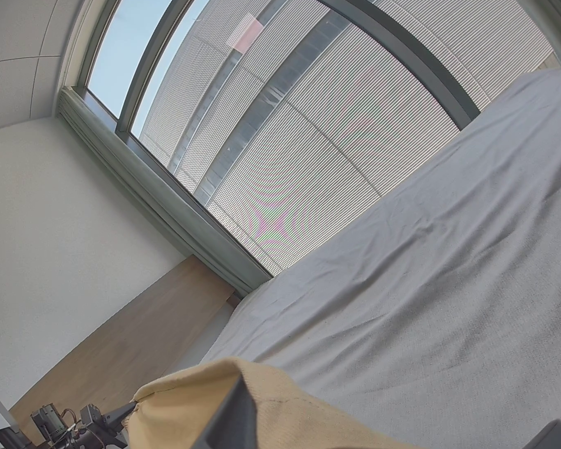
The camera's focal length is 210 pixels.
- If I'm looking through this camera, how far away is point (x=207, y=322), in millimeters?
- ~1102 millimeters
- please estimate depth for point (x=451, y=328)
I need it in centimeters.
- ~20.4 centimeters
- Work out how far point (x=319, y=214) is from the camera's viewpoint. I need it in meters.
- ~1.186 meters
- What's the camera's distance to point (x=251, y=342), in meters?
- ~0.646 meters
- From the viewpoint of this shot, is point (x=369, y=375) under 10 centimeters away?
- no
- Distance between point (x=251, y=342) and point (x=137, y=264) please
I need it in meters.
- ~0.938 meters
